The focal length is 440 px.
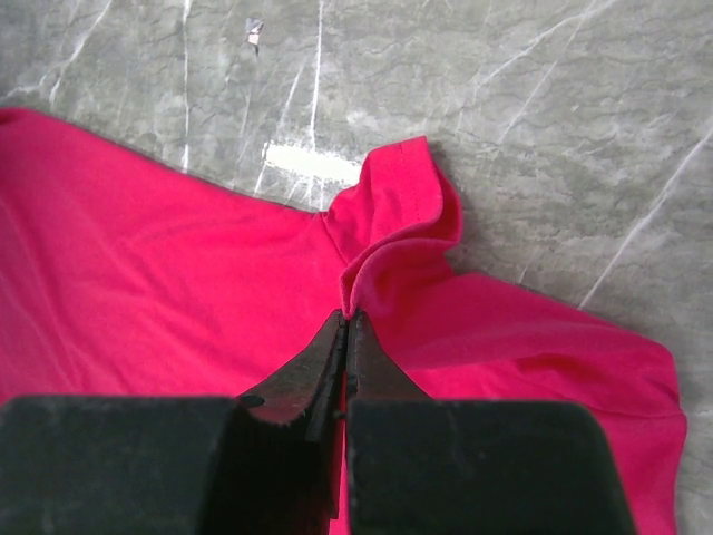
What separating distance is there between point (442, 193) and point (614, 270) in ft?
0.30

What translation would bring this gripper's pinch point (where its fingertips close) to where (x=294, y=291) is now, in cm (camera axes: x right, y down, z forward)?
(-3.9, -0.2, 12.7)

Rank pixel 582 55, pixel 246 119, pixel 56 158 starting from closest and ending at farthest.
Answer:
pixel 582 55 < pixel 246 119 < pixel 56 158

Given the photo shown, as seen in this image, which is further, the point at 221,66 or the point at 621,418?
the point at 221,66

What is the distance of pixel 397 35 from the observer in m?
0.24

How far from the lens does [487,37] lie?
21.9cm

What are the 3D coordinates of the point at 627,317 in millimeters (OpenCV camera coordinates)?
(127, 25, 210)

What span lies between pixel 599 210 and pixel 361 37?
15.7 cm

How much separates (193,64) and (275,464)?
30.3cm

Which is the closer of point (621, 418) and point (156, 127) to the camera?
point (621, 418)

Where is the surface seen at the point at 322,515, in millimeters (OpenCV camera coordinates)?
(-8, 44, 77)

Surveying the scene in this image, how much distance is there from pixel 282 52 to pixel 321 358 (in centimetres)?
22.5

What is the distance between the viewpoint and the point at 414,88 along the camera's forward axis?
0.24 metres

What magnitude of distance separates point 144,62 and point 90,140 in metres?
0.07

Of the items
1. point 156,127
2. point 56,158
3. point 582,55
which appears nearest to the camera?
point 582,55

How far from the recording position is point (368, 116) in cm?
24.7

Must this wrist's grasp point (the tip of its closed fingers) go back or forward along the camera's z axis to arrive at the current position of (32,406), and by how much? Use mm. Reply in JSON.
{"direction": "back", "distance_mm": 116}

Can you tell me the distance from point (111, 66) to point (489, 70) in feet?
0.88

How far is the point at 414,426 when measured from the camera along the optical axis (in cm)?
3.2

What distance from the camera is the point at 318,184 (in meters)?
0.26

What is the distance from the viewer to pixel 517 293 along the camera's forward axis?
22.1 centimetres

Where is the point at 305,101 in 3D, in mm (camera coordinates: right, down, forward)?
(-36, -97, 260)

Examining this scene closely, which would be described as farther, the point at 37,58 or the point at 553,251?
the point at 37,58

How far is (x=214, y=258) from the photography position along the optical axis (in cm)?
29.5

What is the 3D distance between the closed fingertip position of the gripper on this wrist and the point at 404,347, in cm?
7.5

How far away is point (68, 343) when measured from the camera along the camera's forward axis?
35.4cm

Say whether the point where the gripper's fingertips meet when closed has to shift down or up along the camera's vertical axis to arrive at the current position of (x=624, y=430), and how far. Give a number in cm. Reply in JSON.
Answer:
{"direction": "down", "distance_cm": 6.2}
